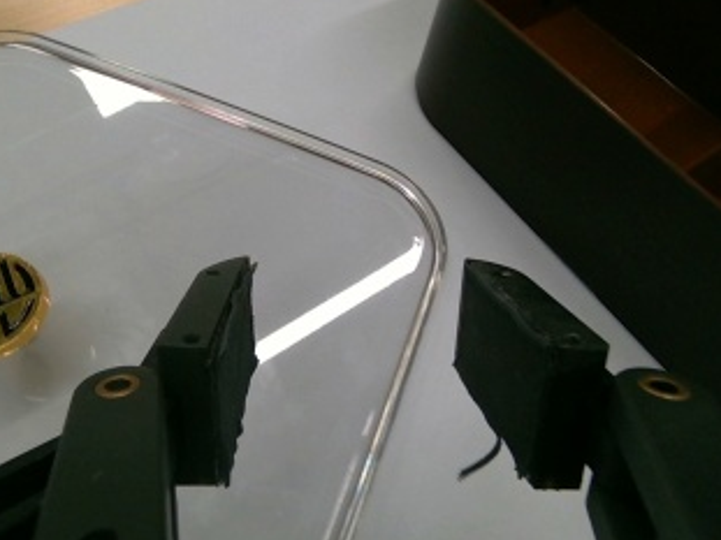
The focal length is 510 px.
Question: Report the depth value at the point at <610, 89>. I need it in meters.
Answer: approx. 0.266 m

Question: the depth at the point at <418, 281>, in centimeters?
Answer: approx. 20.2 cm

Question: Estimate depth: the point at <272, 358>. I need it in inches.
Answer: approx. 7.0 in

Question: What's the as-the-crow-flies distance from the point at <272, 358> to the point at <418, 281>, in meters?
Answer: approx. 0.065 m

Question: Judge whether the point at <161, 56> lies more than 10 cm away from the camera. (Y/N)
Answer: Y

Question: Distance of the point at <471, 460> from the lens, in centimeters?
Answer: approx. 17.4 cm

